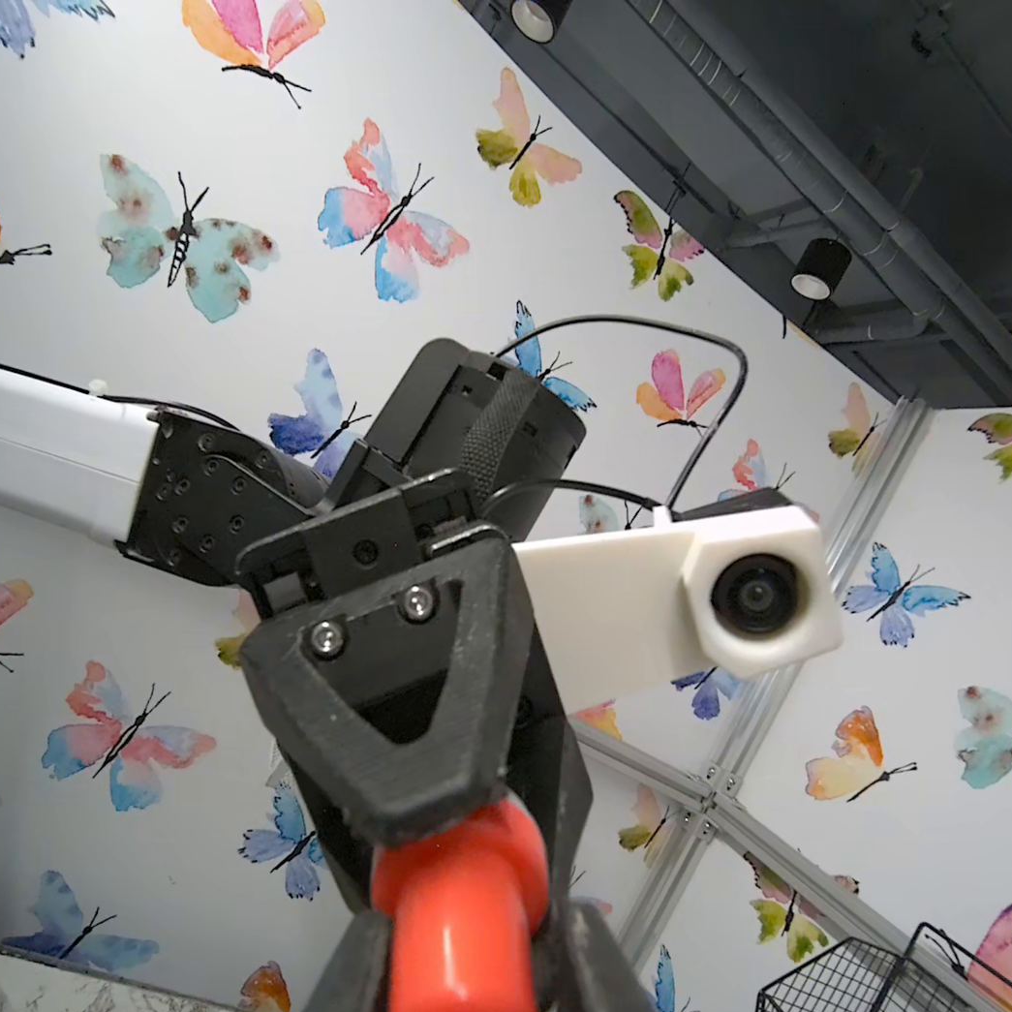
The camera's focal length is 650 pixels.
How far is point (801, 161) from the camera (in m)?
2.238
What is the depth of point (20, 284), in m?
0.539
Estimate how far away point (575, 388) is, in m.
0.742
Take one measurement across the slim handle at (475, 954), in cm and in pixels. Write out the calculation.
Real size ≈ 1.7 cm
Edge pixels: (391, 963), (531, 949)
Apparent size = √((531 − 391)² + (963 − 949)²) = 141 px
